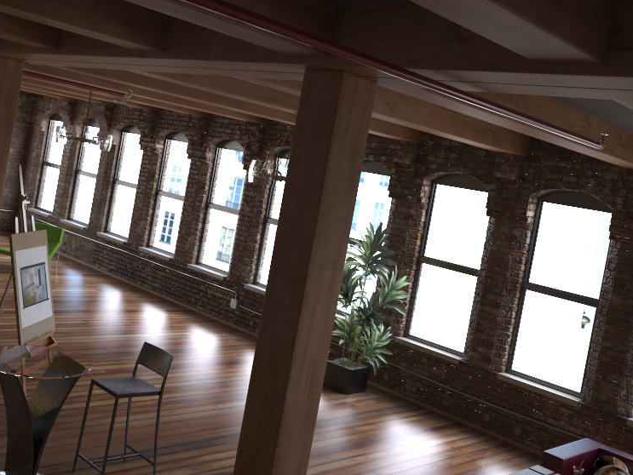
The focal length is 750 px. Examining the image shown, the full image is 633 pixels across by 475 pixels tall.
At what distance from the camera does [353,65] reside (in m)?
3.72

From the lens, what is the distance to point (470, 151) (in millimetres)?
8881

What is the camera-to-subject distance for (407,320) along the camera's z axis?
9.61 m

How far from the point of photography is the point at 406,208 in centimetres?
952

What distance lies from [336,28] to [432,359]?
6.04 meters

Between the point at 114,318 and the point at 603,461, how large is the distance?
6.89m

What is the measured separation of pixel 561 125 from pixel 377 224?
14.8 ft

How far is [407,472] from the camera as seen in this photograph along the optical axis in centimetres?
698

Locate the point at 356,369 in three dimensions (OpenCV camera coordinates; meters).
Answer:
(0.48, 1.58, 9.12)

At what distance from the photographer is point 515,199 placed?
8.39 metres

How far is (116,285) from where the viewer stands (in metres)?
13.2

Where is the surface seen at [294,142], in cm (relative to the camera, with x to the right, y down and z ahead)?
(-12, -52, 414)

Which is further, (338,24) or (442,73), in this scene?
(338,24)

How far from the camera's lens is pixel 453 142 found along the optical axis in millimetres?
9044

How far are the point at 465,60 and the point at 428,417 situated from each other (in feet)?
20.4

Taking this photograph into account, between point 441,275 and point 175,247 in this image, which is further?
point 175,247

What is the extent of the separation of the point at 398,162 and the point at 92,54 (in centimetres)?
479

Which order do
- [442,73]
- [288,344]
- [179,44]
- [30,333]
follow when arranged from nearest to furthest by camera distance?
[442,73]
[288,344]
[179,44]
[30,333]

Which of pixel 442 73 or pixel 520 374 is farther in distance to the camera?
pixel 520 374

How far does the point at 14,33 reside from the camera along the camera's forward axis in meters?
5.57

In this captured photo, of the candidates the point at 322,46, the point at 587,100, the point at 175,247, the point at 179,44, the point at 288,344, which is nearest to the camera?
the point at 322,46

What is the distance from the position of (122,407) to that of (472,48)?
5.39 metres

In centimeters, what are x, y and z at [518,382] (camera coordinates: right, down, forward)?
(221, 159, 834)
